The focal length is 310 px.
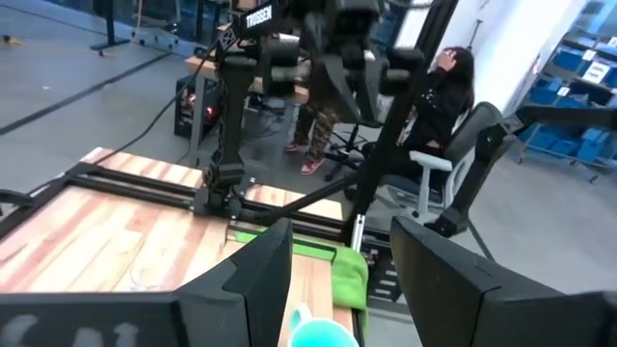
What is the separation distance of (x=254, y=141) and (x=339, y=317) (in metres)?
2.311

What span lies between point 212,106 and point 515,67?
415.9cm

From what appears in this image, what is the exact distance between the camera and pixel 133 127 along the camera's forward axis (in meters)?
2.557

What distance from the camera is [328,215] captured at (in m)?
0.937

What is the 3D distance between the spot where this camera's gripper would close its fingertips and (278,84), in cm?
27.2

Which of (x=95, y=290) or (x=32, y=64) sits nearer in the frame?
(x=95, y=290)

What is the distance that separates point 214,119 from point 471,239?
7.704 ft

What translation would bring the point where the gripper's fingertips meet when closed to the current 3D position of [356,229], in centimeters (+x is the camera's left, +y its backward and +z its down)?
(-10.6, -70.6, 12.1)

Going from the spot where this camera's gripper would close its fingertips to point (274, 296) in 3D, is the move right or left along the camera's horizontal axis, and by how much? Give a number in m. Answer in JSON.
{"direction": "left", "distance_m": 0.019}

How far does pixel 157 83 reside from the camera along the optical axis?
344.5cm

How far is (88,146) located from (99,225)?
6.243 feet

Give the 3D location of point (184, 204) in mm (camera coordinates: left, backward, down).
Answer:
(331, -810, 74)

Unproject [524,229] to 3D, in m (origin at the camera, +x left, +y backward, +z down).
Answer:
(-2.019, -2.930, 0.507)

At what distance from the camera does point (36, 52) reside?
3.182 m

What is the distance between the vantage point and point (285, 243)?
8.8cm

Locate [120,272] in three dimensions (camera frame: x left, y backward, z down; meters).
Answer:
(0.382, -0.616, 0.191)

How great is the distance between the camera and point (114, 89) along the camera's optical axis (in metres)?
3.038

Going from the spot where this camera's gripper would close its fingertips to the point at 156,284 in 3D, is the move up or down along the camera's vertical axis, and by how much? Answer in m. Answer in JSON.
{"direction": "down", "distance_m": 0.197}

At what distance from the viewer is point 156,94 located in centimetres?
320.1

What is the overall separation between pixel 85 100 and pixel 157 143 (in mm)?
896

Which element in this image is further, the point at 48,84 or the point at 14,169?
the point at 48,84

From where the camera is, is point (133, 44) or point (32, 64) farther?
point (133, 44)

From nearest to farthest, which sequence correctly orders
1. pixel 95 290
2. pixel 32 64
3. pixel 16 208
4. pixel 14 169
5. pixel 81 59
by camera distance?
1. pixel 95 290
2. pixel 16 208
3. pixel 14 169
4. pixel 32 64
5. pixel 81 59

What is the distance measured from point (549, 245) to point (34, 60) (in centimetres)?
519.7

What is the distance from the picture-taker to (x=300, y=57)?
347 millimetres

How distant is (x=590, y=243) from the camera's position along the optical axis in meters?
3.049

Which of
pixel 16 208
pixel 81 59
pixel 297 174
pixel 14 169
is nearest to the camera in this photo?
pixel 16 208
